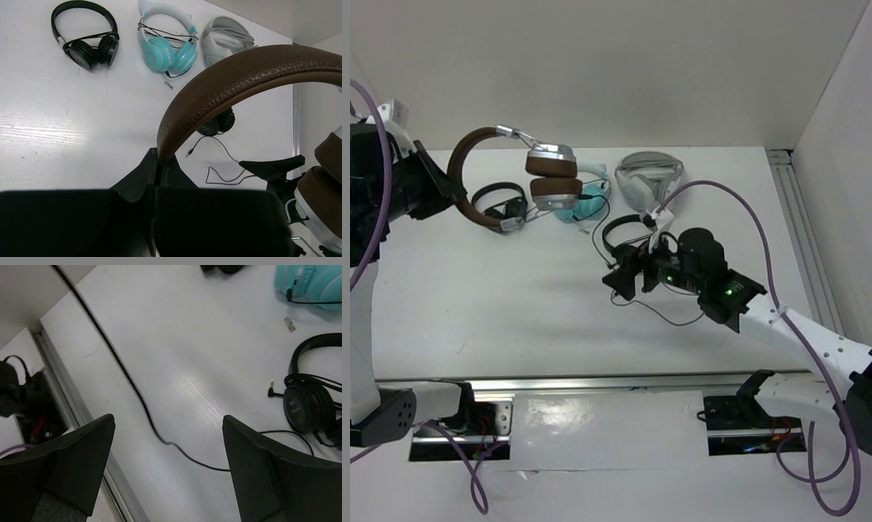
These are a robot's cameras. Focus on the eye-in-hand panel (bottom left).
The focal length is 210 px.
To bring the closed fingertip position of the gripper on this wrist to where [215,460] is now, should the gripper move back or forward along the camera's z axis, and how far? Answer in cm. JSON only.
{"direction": "forward", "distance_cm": 16.9}

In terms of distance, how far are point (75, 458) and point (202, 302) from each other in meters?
0.413

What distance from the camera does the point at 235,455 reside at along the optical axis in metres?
0.115

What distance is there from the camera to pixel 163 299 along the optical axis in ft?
1.551

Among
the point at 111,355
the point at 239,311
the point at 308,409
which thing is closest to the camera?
the point at 308,409

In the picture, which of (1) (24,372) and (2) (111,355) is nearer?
(2) (111,355)

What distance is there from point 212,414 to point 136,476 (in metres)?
0.165

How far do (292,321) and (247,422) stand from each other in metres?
0.191

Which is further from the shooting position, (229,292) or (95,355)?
(95,355)

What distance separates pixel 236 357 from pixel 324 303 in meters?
0.148

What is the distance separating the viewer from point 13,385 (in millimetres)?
374

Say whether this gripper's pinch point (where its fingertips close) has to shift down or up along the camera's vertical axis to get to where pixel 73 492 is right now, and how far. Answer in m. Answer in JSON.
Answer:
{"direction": "down", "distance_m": 0.025}

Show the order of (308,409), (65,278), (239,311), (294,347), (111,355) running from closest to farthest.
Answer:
(308,409) → (294,347) → (239,311) → (111,355) → (65,278)

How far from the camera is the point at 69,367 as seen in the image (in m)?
0.502

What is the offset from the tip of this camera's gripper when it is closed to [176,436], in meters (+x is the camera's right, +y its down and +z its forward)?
(0.007, 0.056, 0.203)

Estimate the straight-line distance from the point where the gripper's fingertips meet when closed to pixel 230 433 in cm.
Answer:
4.6

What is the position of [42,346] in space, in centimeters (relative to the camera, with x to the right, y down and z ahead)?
(-37.8, -12.8, 58.9)

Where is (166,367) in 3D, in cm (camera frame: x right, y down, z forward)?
(-1.8, -4.6, 40.6)

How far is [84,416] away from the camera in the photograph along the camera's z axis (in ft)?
1.440

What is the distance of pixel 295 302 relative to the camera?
32.5 centimetres

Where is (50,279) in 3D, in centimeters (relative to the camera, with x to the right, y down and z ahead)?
(-34.3, -30.9, 56.8)

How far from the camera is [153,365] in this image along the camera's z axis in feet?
1.372

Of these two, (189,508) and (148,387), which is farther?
(148,387)

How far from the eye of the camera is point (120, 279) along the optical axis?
552 millimetres

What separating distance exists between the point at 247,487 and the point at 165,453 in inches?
10.37

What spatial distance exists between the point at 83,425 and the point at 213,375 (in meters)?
0.283

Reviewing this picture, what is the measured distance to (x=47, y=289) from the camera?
1.892 feet
